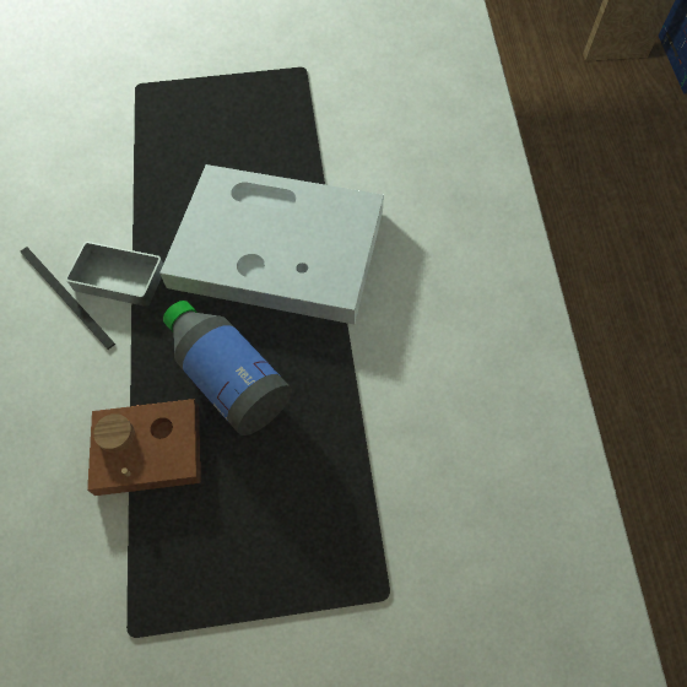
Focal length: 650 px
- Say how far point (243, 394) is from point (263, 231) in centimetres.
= 19.8
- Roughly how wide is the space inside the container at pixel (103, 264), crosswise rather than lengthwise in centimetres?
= 4.7
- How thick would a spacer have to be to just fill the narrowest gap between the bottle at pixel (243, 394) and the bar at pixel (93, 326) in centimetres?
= 6.2
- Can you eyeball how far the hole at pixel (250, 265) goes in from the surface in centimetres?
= 0.7
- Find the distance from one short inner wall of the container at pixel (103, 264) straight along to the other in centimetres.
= 8.2
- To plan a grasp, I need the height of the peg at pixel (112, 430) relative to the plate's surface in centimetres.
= 1.2
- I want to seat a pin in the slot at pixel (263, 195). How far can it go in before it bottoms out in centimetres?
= 0.7
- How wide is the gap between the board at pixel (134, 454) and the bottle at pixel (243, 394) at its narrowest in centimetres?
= 1.0
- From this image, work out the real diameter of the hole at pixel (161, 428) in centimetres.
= 2.0
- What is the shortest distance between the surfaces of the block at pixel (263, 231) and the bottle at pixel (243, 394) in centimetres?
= 2.9
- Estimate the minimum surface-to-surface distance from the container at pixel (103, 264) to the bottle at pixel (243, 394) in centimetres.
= 4.6
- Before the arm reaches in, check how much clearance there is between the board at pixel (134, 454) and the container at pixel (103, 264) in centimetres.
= 11.7
